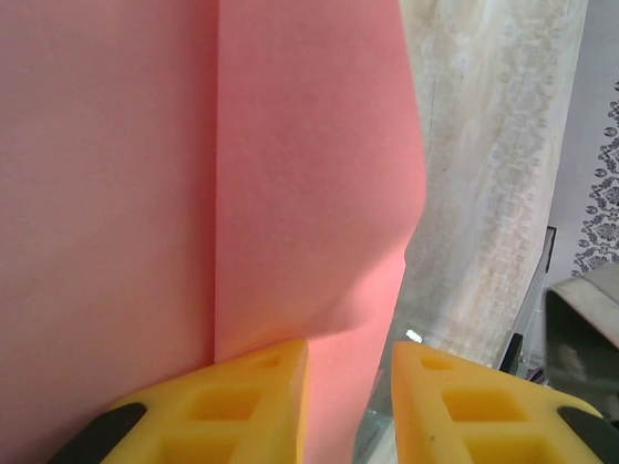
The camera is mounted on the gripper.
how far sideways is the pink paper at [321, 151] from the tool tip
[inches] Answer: left 0.2
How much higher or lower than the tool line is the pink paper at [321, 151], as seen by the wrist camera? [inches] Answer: up 1.7
